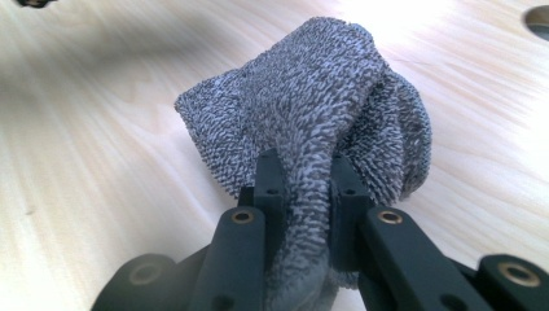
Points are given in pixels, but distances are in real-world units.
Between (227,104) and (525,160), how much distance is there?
169 mm

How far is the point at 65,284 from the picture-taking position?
0.482ft

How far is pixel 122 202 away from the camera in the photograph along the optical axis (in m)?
0.17

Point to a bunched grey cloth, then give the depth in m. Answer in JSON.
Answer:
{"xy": [324, 109], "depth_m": 0.085}

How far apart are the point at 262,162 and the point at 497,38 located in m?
0.23

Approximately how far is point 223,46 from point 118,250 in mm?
171

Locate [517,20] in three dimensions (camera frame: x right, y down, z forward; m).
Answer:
(0.189, -0.105, 0.218)

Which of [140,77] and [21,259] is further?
[140,77]

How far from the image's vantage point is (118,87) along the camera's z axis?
221 millimetres

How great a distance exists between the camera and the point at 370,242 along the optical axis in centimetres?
6.6

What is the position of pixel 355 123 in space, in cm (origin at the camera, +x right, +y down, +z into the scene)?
(2.8, -1.1, 9.8)

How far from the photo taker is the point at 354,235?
76 millimetres

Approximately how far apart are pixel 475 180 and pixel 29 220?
26.1 centimetres

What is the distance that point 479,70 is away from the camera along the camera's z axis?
0.643ft

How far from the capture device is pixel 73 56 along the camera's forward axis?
0.25 metres

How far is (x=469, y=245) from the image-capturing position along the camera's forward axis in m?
0.14

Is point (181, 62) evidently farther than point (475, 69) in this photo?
Yes

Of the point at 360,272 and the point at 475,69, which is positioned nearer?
the point at 360,272
